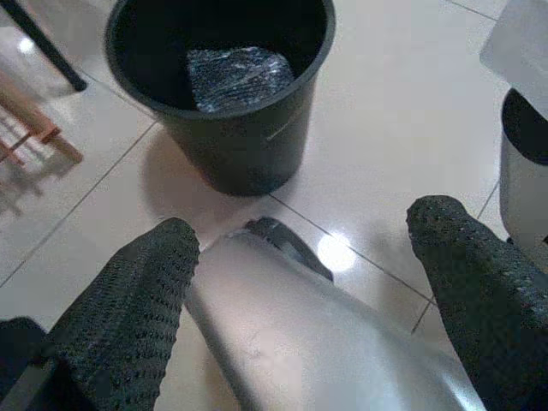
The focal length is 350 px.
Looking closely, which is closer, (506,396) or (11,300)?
(506,396)

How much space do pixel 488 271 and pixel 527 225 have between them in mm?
289

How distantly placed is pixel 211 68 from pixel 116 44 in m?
0.161

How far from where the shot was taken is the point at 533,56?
0.765 feet

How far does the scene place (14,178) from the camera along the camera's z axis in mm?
593

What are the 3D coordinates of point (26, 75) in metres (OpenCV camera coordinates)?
(-0.485, -0.252, 0.657)

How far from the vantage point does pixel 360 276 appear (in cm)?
52.3

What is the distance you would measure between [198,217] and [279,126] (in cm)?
23.7

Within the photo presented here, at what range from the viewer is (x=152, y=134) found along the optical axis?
610 millimetres

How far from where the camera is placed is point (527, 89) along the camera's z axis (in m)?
0.244

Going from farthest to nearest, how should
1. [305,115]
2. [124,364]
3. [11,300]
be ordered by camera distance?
[11,300], [305,115], [124,364]

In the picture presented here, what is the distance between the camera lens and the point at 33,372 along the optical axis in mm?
52

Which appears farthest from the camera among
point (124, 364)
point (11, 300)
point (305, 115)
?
point (11, 300)

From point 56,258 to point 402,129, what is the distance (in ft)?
1.984

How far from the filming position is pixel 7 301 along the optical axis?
1.726ft

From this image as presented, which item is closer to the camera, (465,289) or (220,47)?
(465,289)

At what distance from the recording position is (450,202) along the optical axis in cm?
8.6

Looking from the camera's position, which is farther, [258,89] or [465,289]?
[258,89]

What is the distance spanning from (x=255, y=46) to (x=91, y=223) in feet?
1.252

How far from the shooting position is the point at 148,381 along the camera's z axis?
0.224 feet

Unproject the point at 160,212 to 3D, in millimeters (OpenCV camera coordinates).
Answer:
(-196, 8, 567)

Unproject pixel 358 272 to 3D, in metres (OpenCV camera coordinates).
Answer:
(0.116, 0.097, 0.525)

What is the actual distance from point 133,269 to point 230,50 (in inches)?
19.65
